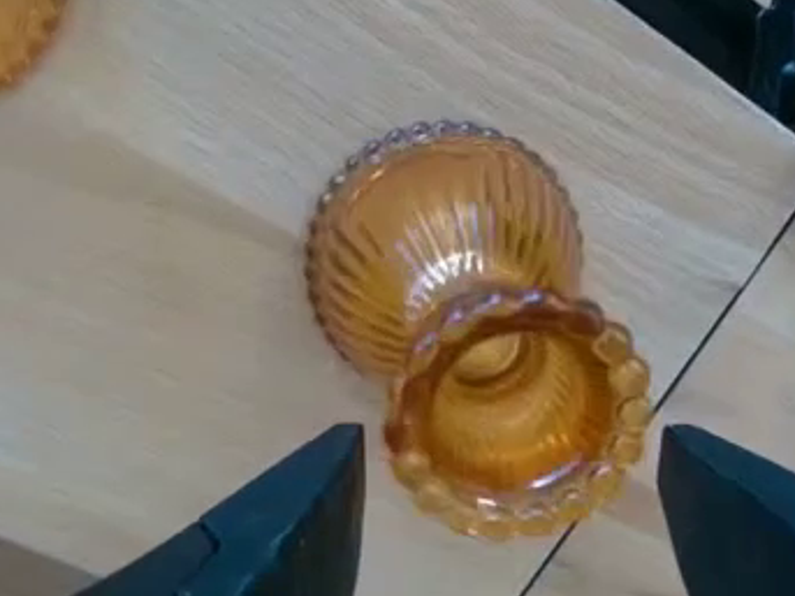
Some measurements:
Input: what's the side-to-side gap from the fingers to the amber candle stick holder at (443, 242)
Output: 1.2 centimetres to the left
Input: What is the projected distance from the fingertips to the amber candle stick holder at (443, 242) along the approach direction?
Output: 4.3 centimetres
